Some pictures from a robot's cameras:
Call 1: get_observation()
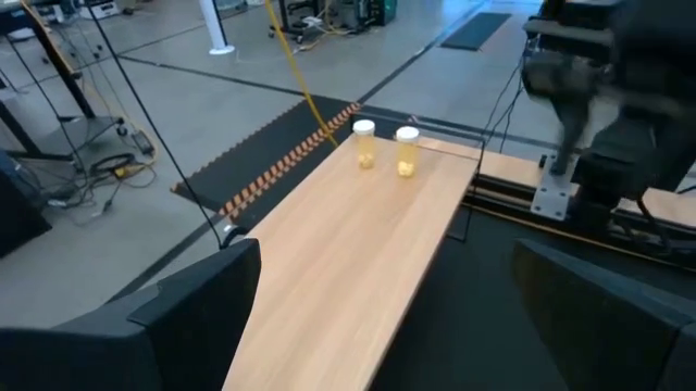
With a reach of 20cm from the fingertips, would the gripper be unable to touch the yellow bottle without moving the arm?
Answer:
yes
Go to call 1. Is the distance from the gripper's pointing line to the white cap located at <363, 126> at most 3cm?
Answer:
yes
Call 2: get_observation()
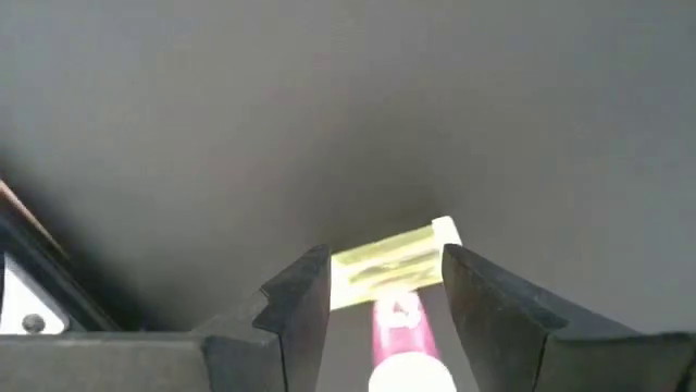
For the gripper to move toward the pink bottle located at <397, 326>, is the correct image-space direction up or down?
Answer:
down
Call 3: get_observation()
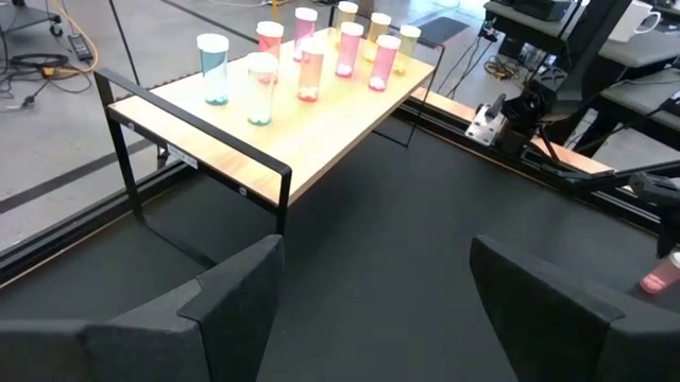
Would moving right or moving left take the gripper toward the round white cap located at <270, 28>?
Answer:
left
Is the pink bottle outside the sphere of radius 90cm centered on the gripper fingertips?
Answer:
no
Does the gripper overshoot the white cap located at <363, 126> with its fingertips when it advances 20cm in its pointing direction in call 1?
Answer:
no
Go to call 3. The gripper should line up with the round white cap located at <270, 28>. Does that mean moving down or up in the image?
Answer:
up
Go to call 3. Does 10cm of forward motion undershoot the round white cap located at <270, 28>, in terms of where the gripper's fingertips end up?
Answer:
yes
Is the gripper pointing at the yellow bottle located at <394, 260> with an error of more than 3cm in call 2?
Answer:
no
